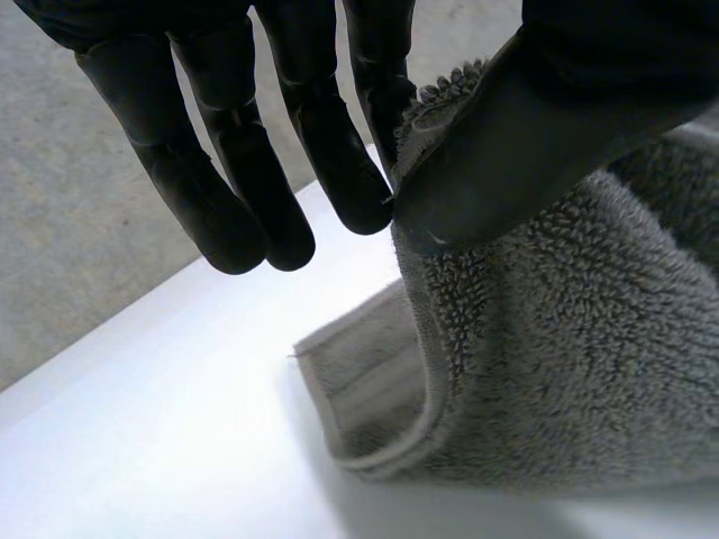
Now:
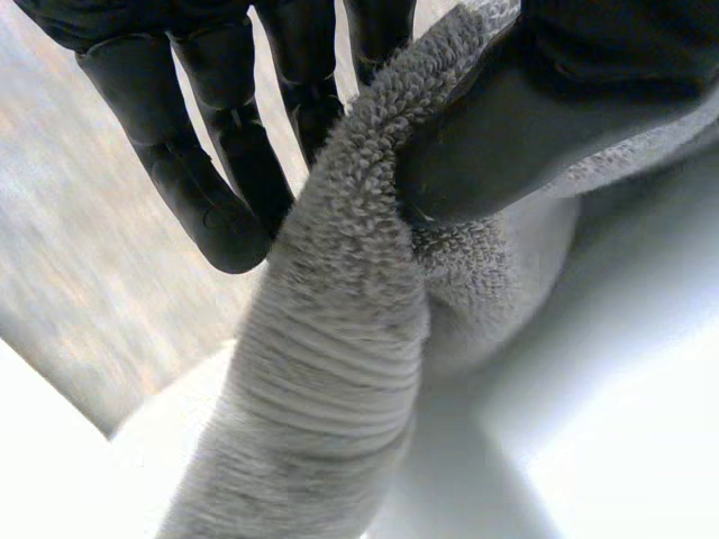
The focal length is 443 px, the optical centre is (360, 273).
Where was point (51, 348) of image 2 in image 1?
out of view
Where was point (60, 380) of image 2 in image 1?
out of view
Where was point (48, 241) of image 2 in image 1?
out of view
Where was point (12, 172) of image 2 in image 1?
out of view
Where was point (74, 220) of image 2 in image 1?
out of view
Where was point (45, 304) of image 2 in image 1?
out of view
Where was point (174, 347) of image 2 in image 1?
[24, 343]
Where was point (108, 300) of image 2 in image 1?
out of view
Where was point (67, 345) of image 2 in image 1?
out of view
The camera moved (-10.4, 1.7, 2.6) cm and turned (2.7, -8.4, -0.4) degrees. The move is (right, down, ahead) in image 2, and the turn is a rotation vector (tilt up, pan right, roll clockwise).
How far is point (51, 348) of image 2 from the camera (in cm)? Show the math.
Match in image 1: out of view, so can't triangulate
Depth: about 59.5 cm
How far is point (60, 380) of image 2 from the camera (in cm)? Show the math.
Match in image 1: out of view, so can't triangulate
Depth: about 60.6 cm
